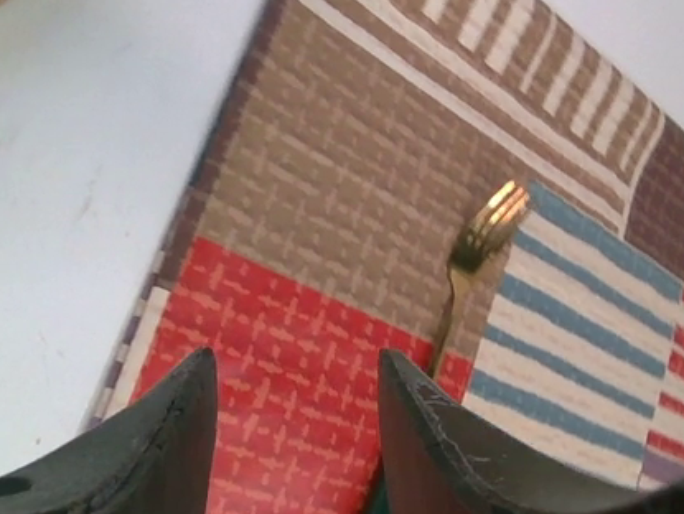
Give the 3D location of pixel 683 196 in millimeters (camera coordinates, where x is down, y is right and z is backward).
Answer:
(-37, 214, -416)

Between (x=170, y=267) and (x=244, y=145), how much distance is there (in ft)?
0.190

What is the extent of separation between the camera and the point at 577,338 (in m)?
0.360

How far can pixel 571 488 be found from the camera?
0.071 meters

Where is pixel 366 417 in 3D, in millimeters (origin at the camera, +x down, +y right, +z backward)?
(72, 11, -284)

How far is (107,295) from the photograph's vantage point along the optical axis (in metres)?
0.228

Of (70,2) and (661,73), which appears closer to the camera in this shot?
(70,2)

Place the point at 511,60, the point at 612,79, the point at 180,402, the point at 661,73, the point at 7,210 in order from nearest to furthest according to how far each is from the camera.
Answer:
the point at 180,402 → the point at 7,210 → the point at 511,60 → the point at 612,79 → the point at 661,73

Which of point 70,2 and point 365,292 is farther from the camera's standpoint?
point 365,292

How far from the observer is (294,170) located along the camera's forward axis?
0.884 feet

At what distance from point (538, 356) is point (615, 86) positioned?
6.38 inches

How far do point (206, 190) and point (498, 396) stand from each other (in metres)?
0.182

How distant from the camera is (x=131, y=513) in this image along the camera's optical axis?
0.239ft

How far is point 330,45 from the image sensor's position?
281 millimetres

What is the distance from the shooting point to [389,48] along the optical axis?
0.298 metres

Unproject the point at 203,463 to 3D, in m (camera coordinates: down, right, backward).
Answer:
(0.041, -0.028, -0.125)

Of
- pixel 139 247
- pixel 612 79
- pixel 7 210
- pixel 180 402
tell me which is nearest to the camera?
pixel 180 402

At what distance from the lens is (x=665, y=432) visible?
15.78 inches

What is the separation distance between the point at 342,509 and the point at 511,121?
211 millimetres

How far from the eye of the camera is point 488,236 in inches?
12.70

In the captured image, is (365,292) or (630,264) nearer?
(365,292)

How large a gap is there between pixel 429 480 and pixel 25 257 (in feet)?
0.582

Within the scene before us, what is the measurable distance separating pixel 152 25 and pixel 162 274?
0.094 m
